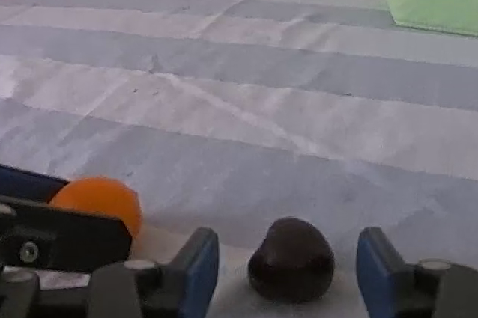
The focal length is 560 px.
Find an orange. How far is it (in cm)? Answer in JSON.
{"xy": [92, 194], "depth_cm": 17.5}
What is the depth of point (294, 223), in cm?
15.9
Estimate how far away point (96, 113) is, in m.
0.279
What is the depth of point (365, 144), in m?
0.239
